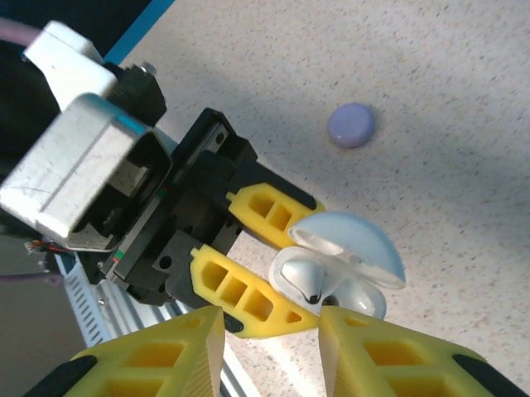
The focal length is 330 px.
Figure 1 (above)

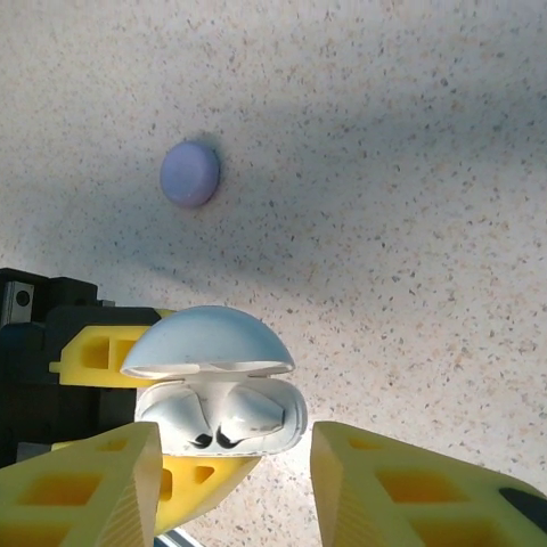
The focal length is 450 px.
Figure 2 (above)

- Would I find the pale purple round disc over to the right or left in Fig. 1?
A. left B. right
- B
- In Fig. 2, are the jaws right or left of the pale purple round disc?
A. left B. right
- B
